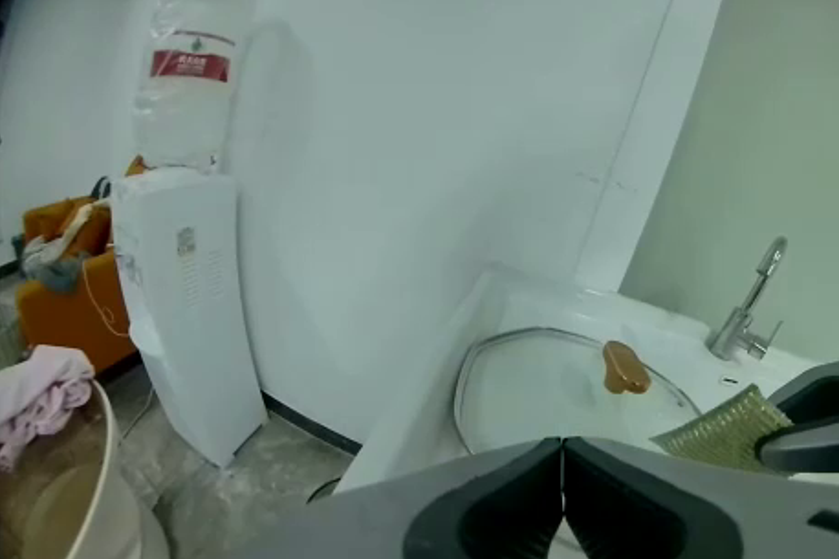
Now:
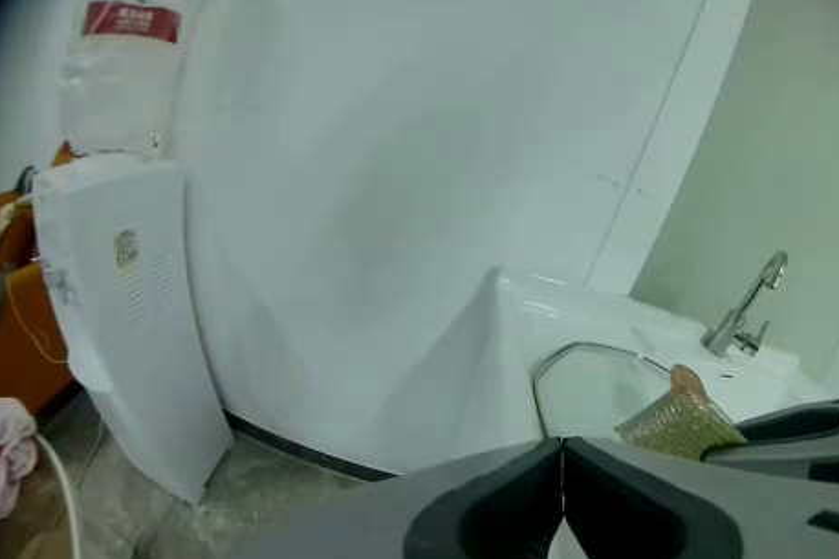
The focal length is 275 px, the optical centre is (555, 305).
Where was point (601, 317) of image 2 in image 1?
[587, 312]
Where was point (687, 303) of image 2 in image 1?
[691, 304]
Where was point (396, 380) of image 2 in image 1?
[406, 369]
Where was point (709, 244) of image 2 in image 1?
[719, 242]
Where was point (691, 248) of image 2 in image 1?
[698, 247]
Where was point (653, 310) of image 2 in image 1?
[647, 308]
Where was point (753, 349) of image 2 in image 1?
[760, 351]
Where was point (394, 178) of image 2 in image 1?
[401, 189]
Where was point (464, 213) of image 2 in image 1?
[458, 216]
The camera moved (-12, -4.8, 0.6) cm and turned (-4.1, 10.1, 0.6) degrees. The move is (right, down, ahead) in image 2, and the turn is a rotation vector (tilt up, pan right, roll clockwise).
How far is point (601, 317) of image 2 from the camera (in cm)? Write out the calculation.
In image 1: (587, 312)
Lens distortion: small
Corrected for the turn = (587, 312) rotated by (4.1, -10.1, -0.6) degrees = (538, 292)
Disparity in x = 538 - 601 = -63 px
Pixels from centre = 538 - 555 = -17 px
Depth = (focal length × move right - pixels from centre × move ahead) / disparity = (275 × (-12) - (-17) × 0.6) / (-63) = (-3300 - (-10.2)) / (-63) = -3289.8 / (-63) = 52.2 cm
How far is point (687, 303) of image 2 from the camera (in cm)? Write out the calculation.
In image 1: (691, 304)
Lens distortion: too large to triangulate
Depth by eye ≈ 75.4 cm
